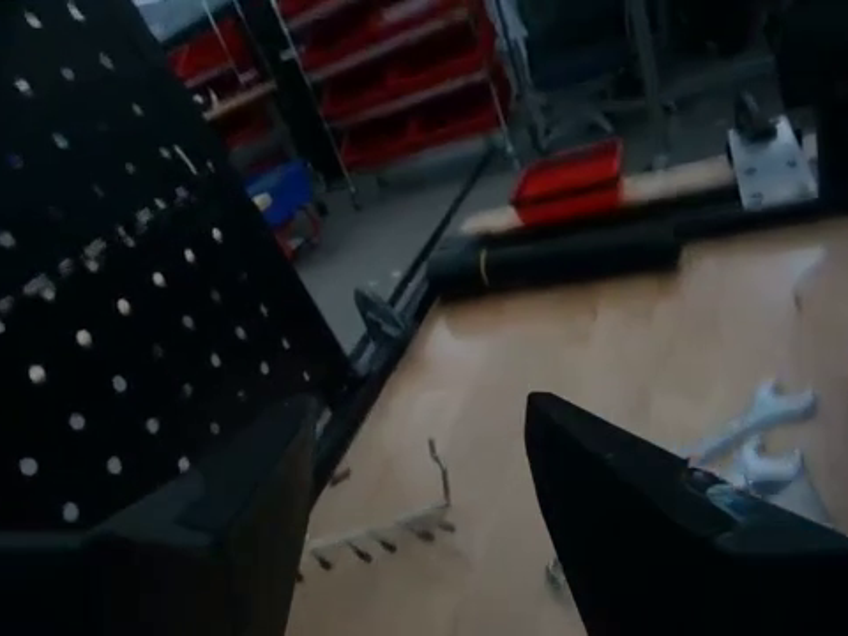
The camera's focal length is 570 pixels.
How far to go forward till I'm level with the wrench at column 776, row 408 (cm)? Around 18.1 cm forward.
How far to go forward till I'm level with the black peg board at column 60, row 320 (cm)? Around 18.9 cm forward.
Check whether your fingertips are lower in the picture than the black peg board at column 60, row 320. Yes.
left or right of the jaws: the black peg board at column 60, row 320 I'm going with left.
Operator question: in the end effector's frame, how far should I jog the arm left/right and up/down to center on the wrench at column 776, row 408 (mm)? It's 213 mm right and 96 mm down in the gripper's frame.
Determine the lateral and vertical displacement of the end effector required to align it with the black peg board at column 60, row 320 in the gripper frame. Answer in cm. Shift 17.6 cm left and 4.7 cm down.
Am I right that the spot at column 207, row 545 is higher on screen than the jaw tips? No.
